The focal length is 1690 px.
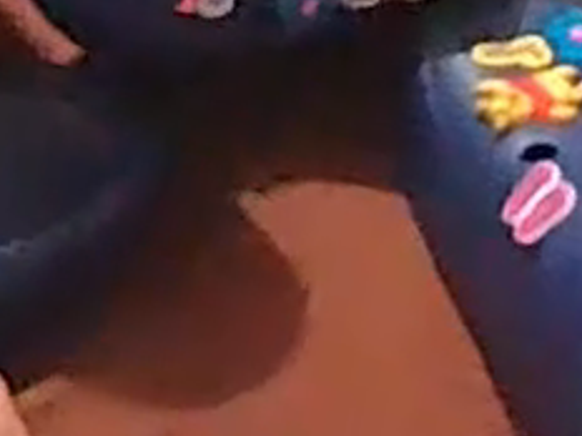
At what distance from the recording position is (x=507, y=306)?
0.615 metres

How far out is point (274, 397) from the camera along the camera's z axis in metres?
0.627

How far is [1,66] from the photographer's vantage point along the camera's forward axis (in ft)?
2.130

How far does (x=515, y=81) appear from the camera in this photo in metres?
0.621

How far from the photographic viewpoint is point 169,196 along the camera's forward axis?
2.050ft

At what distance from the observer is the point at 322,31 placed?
0.648 metres

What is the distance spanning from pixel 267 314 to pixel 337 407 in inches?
1.66

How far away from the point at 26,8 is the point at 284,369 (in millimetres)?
171

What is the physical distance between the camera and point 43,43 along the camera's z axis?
0.657m

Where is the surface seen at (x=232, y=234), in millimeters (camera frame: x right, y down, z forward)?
(-22, 6, 631)

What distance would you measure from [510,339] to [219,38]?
15.4 centimetres

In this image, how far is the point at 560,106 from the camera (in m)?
0.611

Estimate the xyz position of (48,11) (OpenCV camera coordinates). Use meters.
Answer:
(-0.095, -0.081, 0.658)

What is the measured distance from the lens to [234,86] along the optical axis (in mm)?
648

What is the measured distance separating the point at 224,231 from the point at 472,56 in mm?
113

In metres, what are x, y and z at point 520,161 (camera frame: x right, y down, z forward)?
(0.080, -0.020, 0.605)
